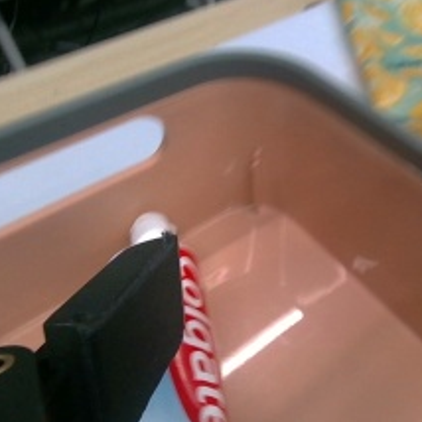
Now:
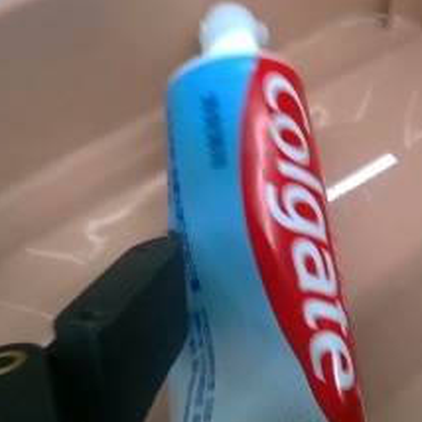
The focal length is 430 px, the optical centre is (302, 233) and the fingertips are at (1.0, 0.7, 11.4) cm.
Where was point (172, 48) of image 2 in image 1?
[111, 241]
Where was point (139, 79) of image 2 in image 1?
[87, 263]
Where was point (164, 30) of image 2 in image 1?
[107, 231]
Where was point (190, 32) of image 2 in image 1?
[124, 231]
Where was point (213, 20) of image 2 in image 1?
[140, 223]
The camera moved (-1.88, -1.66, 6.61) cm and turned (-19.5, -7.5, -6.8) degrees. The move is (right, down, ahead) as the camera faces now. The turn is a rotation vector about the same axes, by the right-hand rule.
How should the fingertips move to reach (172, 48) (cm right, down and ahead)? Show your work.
Same point in image 1: (111, 241)
Lens distortion: small, but the point shifts too little to triangulate reliably
Depth ≈ 12.7 cm
Right of the camera = (x - centre x) * depth / focal length = (172 - 302) * 12.7 / 430 = -3.8 cm
Down from the camera = (y - centre y) * depth / focal length = (48 - 233) * 12.7 / 430 = -5.5 cm
Offset = (right, down, depth) - fingertips = (-3.8, -5.5, 12.7) - (1.0, 0.7, 11.4) = (-4.8, -6.2, 1.3) cm
Between the fingers? no
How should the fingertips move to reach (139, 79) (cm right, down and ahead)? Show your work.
Same point in image 1: (87, 263)
Lens distortion: small
Corrected for the turn = (87, 263) rotated by (19.5, 7.5, 6.8) degrees = (153, 94)
Disparity in y = 94 - 79 = 15 px
Pixels from centre = 94 - 233 = -139 px
Depth = (focal length * move down - pixels from centre * move ahead) / disparity = (430 * (-1.66) - (-139) * 6.61) / 15 = (-713.8 - (-918.79)) / 15 = 204.99 / 15 = 13.7 cm
Right of the camera = (x - centre x) * depth / focal length = (139 - 302) * 13.7 / 430 = -5.2 cm
Down from the camera = (y - centre y) * depth / focal length = (79 - 233) * 13.7 / 430 = -4.9 cm
Offset = (right, down, depth) - fingertips = (-5.2, -4.9, 13.7) - (1.0, 0.7, 11.4) = (-6.2, -5.6, 2.3) cm
Between the fingers? no
